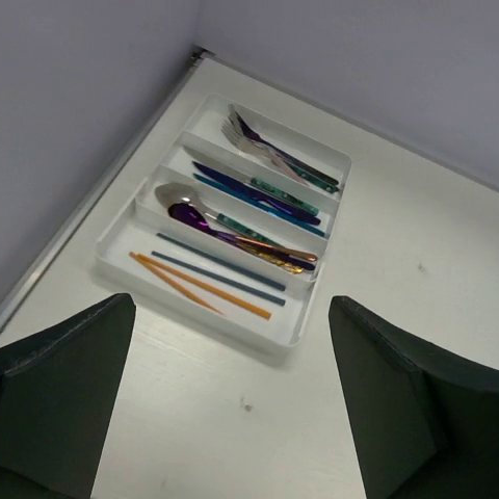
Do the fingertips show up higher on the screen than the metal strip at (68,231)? No.
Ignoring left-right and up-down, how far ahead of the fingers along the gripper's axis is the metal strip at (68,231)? Around 274 millimeters.
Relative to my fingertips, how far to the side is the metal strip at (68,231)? Left by 228 millimeters.
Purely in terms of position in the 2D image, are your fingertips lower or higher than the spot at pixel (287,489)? Higher.
